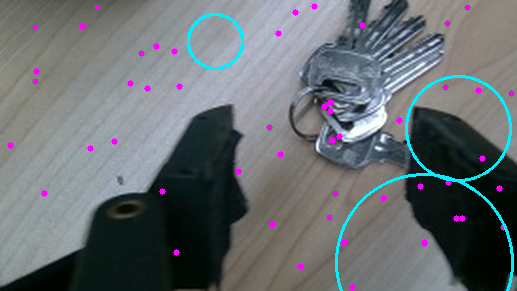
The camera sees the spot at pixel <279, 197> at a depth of 15.0 centimetres.
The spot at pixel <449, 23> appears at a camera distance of 15.2 centimetres.
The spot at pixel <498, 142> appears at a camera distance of 14.6 centimetres.
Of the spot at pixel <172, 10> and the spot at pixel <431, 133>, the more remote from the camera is the spot at pixel <172, 10>.
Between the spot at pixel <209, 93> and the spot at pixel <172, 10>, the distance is 3.6 centimetres.
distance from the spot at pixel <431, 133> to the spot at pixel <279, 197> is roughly 7.0 centimetres
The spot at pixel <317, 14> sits 15.5 centimetres from the camera.
